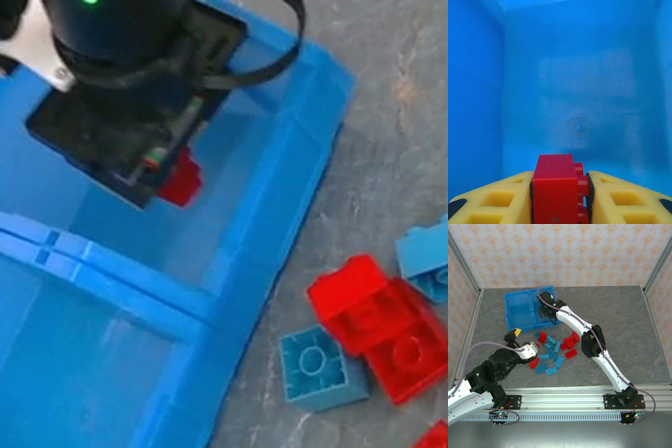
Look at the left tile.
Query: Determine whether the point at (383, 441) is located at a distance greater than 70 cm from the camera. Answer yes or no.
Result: no
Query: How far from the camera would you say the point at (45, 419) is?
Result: 49.9 cm
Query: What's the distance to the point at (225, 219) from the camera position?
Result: 47.3 cm
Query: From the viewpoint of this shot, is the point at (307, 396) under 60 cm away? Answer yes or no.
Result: yes
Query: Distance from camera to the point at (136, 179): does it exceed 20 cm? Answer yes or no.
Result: yes
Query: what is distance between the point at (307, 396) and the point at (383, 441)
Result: 3.6 cm
